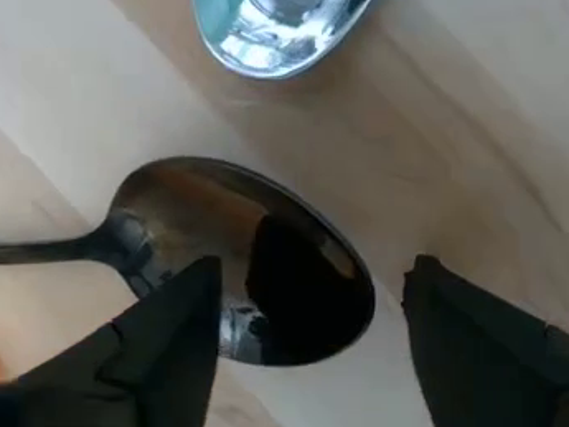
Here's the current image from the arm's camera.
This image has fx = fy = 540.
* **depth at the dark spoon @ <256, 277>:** 0.105 meters.
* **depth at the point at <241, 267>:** 0.106 meters.
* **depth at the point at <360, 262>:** 0.111 meters.
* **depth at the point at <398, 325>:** 0.117 meters.
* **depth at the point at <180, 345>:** 0.074 meters.
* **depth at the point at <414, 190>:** 0.107 meters.
